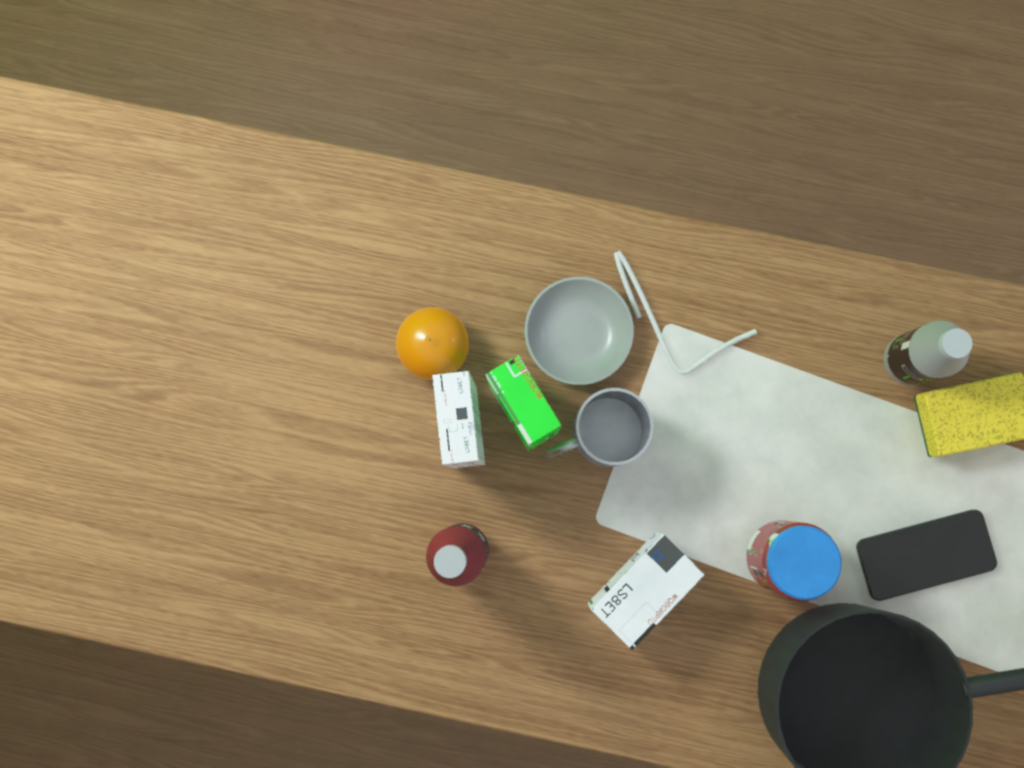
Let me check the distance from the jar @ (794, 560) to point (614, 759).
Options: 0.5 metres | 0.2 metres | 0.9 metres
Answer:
0.9 metres
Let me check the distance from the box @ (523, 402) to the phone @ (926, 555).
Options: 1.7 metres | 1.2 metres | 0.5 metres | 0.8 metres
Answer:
0.5 metres
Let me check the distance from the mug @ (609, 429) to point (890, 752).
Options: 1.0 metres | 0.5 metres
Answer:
0.5 metres
